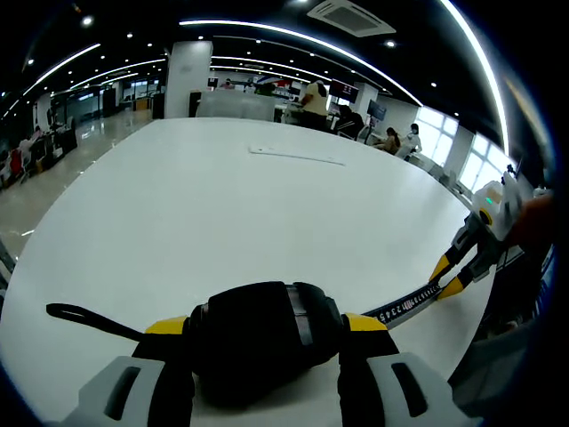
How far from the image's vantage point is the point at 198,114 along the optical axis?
0.938m

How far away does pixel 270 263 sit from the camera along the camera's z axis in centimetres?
19.7

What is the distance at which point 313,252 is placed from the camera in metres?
0.223

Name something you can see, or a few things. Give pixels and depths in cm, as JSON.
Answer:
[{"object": "black tape measure case", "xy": [262, 342], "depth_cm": 7.1}]

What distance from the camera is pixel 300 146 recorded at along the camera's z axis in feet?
2.004

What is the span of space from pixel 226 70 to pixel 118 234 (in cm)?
722.2

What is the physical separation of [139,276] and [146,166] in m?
0.276

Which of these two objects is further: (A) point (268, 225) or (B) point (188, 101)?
(B) point (188, 101)

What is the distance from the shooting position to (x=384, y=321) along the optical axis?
0.151 m

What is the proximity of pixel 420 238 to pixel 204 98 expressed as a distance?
124.8 centimetres

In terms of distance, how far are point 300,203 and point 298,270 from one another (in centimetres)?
13.9

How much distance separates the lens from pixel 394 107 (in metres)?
4.844

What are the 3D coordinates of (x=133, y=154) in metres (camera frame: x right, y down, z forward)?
(-0.359, -0.184, 0.359)

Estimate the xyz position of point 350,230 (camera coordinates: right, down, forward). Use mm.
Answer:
(118, 7, 274)

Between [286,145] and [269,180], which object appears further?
[286,145]

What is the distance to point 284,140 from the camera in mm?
631

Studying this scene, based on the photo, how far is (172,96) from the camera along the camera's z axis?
3.849 metres

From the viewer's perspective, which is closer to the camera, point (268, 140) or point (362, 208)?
point (362, 208)
